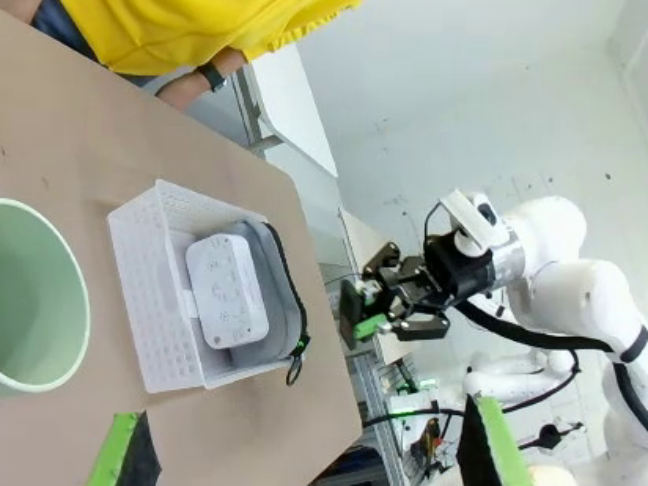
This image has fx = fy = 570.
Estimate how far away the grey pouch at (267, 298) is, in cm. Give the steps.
Real size ≈ 17.7 cm
Edges: (265, 224), (270, 363)
Size in pixels = √((270 − 265)² + (363 − 224)²) = 139 px
Depth = focal length × real size ÷ size in pixels = 570 × 17.7 ÷ 139 = 72.6 cm
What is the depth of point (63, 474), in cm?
41.2
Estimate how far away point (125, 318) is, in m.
0.56
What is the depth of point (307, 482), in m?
0.82
